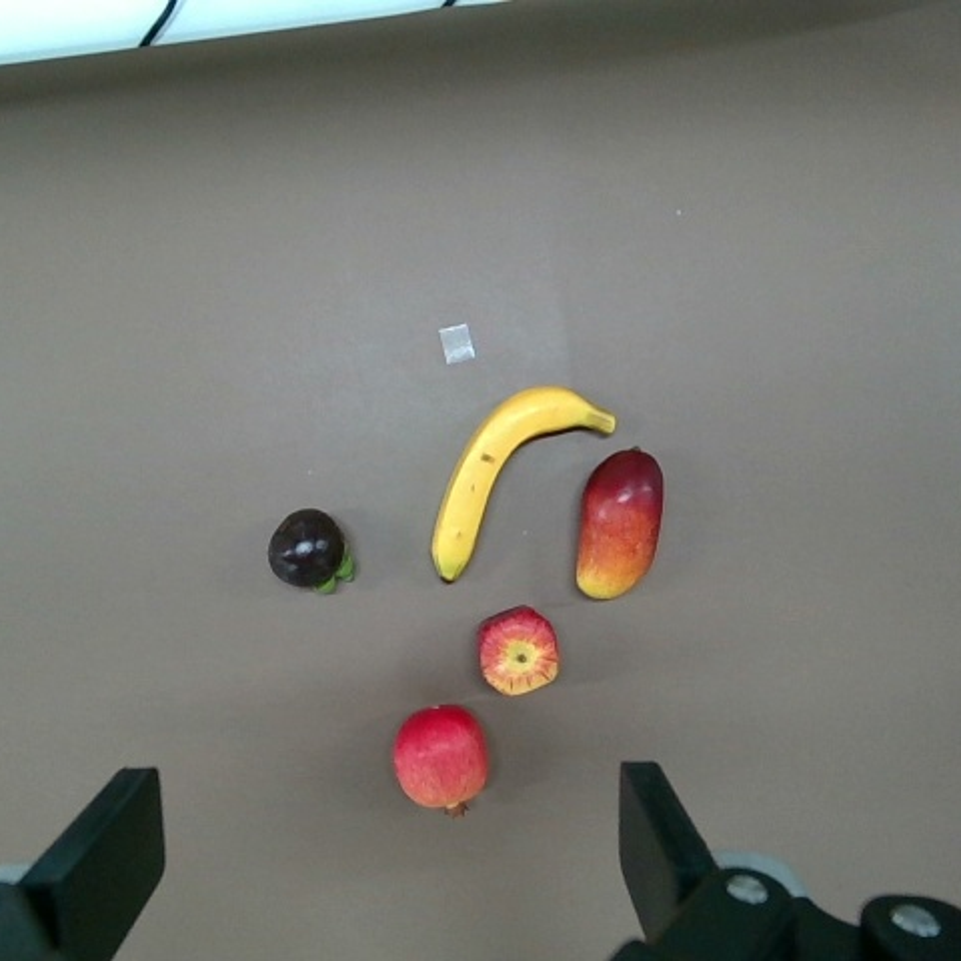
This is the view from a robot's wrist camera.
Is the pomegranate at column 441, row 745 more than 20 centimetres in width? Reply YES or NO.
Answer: NO.
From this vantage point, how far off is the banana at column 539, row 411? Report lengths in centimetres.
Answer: I'd estimate 62.1 centimetres.
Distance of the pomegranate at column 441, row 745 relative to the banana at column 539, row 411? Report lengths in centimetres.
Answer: Approximately 27.3 centimetres.
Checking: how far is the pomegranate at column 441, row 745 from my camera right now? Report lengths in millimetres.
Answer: Roughly 599 millimetres from the viewpoint.
